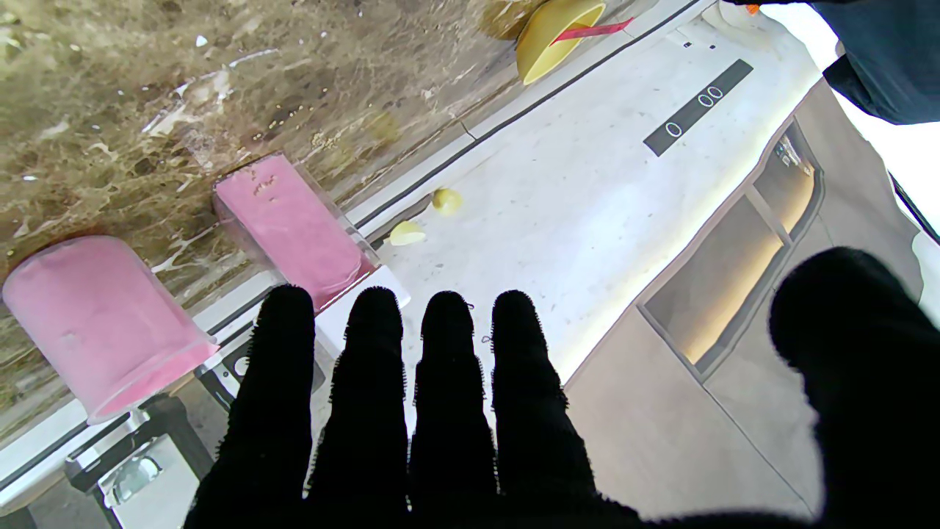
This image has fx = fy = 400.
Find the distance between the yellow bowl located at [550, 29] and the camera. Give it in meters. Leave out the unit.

0.366

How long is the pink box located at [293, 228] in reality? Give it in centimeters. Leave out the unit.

10.2

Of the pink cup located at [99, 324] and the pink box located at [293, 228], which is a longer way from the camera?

pink box

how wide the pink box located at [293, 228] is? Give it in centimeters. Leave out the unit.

6.4

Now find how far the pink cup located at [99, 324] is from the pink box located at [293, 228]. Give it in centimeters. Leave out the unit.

10.8

